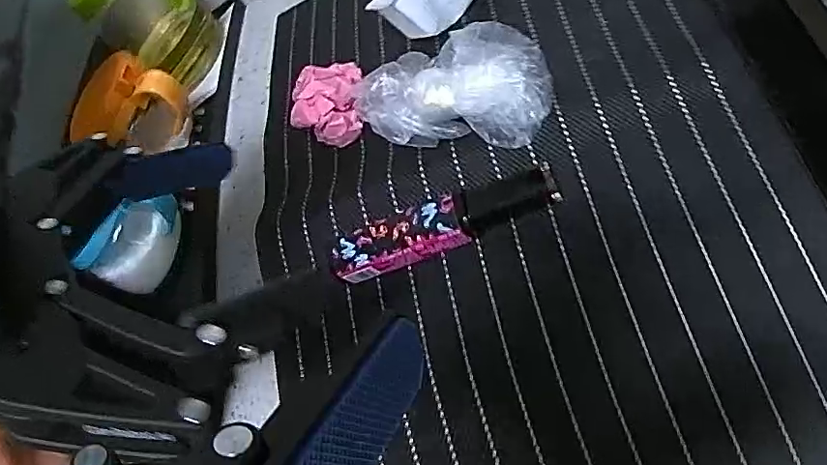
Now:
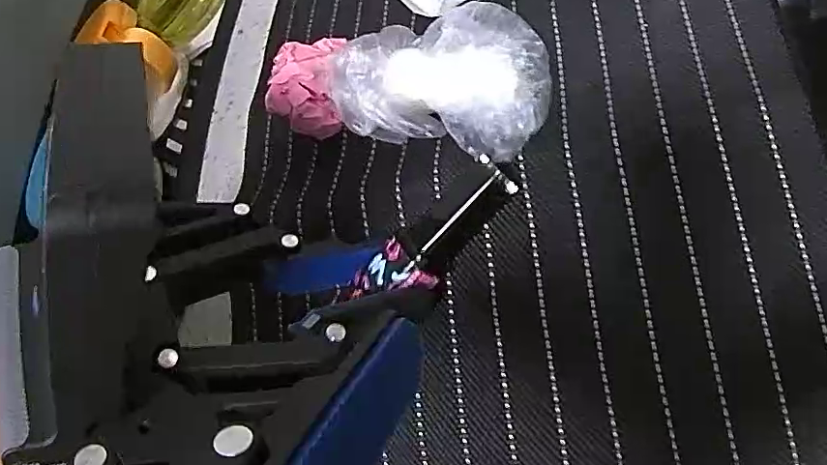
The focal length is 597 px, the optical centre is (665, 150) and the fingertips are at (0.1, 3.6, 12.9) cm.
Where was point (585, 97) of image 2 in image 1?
[569, 85]
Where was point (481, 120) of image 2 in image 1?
[500, 116]
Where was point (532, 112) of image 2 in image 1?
[540, 103]
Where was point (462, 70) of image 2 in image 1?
[478, 78]
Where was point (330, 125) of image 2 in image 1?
[350, 132]
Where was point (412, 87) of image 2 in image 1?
[439, 98]
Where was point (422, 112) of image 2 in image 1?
[449, 118]
